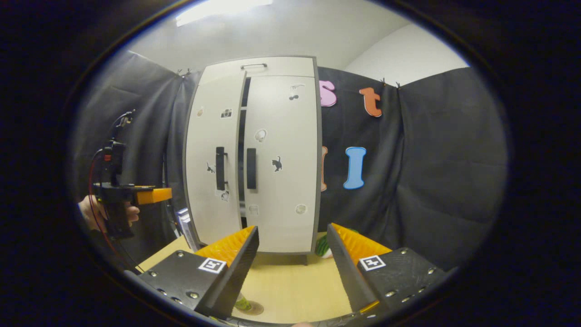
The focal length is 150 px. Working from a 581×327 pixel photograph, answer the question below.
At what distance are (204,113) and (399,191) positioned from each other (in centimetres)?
123.3

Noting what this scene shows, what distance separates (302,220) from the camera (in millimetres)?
470

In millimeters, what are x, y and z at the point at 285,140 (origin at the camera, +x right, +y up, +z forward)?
(-18, 96, 448)

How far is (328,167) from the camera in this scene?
842 millimetres

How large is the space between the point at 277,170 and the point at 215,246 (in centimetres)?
36.5

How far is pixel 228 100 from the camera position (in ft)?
1.331

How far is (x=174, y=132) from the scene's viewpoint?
616 millimetres

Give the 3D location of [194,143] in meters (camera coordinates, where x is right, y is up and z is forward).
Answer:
(-0.345, 0.097, 0.431)

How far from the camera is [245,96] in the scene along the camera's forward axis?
443mm

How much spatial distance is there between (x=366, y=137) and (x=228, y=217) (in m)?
0.899

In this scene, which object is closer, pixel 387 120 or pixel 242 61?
pixel 242 61

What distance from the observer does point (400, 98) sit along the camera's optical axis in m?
0.805

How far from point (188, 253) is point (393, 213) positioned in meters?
1.201

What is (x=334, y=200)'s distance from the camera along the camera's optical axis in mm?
863

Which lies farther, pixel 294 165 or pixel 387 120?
pixel 387 120

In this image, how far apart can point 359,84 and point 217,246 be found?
3.886 ft

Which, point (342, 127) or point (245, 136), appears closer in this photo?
point (245, 136)

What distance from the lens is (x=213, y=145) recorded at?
41.9 cm

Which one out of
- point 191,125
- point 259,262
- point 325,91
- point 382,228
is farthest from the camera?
point 382,228

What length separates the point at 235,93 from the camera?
0.401 metres

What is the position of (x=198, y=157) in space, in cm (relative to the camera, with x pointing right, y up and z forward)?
(-32.3, 3.9, 43.1)

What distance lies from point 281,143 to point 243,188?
0.670 feet

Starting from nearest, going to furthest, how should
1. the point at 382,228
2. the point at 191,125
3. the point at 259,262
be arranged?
the point at 191,125
the point at 259,262
the point at 382,228
